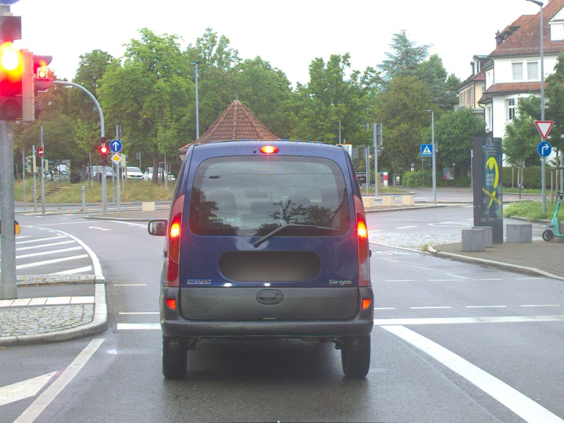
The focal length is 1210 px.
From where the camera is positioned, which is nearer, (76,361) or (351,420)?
(351,420)

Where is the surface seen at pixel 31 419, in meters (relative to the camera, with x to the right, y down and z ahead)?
(-1.61, 1.33, 7.81)

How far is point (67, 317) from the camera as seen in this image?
504 inches

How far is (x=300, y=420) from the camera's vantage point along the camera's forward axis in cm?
781

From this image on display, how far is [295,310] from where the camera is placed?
8.75m

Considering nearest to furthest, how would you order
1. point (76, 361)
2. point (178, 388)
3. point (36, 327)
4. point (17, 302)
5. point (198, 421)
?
point (198, 421), point (178, 388), point (76, 361), point (36, 327), point (17, 302)

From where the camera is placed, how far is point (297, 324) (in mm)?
8745

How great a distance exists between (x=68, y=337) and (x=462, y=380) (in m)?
4.03

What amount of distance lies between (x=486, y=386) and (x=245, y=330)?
198 cm

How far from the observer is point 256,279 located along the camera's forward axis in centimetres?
878

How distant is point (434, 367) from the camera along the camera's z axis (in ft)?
33.3

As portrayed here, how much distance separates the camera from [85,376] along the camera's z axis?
968 centimetres

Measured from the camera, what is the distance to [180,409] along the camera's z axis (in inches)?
331

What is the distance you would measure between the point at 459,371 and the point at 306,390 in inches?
65.1

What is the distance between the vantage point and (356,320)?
8.87m

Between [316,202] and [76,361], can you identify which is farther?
[76,361]

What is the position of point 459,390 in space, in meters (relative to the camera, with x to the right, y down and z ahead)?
(1.33, 1.33, 9.05)

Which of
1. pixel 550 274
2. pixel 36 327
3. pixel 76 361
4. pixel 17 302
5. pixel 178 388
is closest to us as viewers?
pixel 178 388

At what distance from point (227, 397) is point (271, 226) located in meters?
1.27

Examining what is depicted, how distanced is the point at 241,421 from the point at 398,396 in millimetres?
1435

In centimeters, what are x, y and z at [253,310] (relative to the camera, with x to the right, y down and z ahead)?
(-21, 71, 871)

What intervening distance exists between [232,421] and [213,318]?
1.16m
